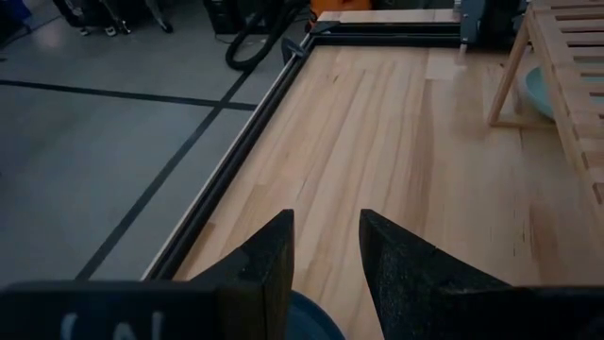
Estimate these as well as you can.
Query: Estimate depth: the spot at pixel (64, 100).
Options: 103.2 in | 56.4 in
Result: 103.2 in
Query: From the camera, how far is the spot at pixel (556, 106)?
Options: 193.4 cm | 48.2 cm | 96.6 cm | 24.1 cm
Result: 24.1 cm
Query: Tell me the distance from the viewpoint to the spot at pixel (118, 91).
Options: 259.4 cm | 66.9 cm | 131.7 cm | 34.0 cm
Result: 259.4 cm
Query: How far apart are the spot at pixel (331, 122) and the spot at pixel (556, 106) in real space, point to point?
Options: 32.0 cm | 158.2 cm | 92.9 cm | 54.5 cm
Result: 32.0 cm
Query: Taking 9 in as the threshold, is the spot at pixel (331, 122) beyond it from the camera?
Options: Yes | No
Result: Yes
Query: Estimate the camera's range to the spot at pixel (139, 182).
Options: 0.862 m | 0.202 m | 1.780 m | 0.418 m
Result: 1.780 m
